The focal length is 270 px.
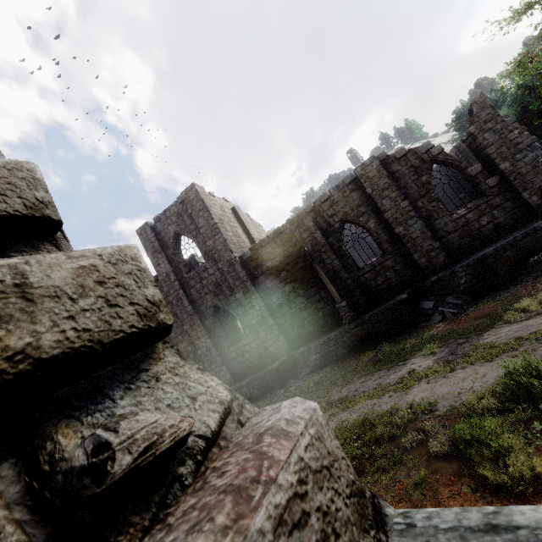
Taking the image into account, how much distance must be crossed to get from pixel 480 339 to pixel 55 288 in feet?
34.9

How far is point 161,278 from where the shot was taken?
63.7 ft

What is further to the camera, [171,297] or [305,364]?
[171,297]

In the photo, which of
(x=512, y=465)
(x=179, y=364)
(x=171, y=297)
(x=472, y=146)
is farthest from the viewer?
(x=171, y=297)

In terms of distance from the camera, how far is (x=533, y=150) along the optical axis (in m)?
17.9

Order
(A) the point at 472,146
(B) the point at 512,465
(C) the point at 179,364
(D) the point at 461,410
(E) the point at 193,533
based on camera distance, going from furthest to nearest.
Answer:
1. (A) the point at 472,146
2. (D) the point at 461,410
3. (B) the point at 512,465
4. (C) the point at 179,364
5. (E) the point at 193,533

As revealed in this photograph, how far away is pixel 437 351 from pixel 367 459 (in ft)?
15.7

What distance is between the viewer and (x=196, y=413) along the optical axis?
1.04 meters

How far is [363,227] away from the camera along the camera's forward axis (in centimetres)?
1550

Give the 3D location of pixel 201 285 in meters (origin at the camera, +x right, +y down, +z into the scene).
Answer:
(-4.85, 1.03, 18.80)

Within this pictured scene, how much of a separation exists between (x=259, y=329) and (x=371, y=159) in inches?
466

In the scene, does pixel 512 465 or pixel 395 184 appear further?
pixel 395 184

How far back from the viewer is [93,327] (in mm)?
988

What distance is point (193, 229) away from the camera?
1884cm

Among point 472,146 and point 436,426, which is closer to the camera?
point 436,426

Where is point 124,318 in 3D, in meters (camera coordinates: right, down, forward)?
(-0.59, 0.19, 1.08)

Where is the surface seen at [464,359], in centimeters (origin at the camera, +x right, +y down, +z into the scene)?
(567, 259, 795)

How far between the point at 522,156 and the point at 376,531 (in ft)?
57.5

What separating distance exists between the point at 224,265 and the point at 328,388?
10.0 metres

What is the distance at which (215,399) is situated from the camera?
1113mm

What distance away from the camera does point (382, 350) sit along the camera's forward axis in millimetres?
11594

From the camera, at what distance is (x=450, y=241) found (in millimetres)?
13984

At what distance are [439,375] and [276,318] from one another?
10431 millimetres
